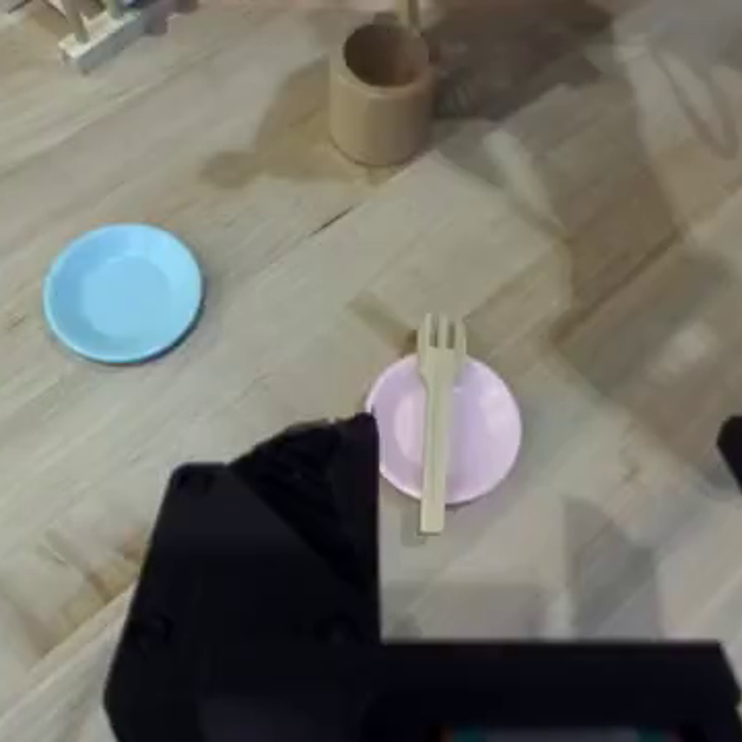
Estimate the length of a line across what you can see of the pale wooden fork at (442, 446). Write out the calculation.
Real span ≈ 11.2 cm
Opposite edges: (442, 316), (442, 530)
Span in pixels = 530 - 316 = 214 px
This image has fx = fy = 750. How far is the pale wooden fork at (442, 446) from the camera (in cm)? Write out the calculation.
Distance = focal length * real span / span in pixels = 750 * 11.2 / 214 = 39.3 cm
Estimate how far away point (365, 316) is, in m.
0.403
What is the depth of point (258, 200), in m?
0.423
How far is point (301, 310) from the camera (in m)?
0.401
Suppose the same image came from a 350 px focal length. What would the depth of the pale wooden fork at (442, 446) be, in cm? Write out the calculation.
Distance = focal length * real span / span in pixels = 350 * 11.2 / 214 = 18.3 cm
